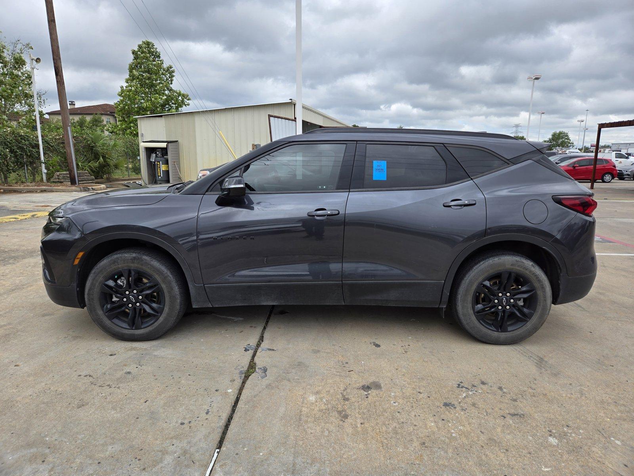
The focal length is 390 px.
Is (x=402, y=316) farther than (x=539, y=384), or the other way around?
(x=402, y=316)

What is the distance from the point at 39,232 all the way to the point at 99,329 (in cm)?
509

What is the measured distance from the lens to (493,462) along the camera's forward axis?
2002 millimetres

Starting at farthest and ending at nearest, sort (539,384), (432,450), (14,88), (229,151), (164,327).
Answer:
1. (14,88)
2. (229,151)
3. (164,327)
4. (539,384)
5. (432,450)

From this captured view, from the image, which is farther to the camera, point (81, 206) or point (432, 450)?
point (81, 206)

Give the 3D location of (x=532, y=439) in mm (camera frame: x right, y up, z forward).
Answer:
(1194, -1115, 2162)

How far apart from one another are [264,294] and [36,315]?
92.8 inches

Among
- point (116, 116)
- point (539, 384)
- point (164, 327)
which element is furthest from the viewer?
point (116, 116)

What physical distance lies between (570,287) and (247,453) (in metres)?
2.73

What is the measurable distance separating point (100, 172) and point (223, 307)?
20.4 metres

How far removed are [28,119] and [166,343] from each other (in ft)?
104

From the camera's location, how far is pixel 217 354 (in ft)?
9.91

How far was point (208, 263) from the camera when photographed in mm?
3078

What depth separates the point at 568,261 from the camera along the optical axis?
308cm

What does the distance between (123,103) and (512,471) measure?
40.2 metres

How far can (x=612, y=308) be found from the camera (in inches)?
160

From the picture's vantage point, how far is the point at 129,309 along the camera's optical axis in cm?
317

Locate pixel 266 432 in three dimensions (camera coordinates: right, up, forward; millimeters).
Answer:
(-284, -1091, 2197)

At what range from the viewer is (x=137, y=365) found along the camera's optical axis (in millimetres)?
2875

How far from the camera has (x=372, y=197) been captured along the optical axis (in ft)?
10.1

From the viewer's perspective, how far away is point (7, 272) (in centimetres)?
500

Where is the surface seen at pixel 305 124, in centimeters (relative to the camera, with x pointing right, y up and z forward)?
(-59, 573, 1973)
